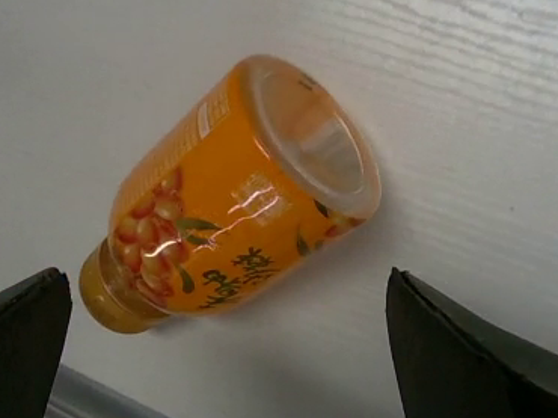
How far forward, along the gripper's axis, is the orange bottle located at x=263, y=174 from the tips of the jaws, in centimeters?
approximately 3.0 cm
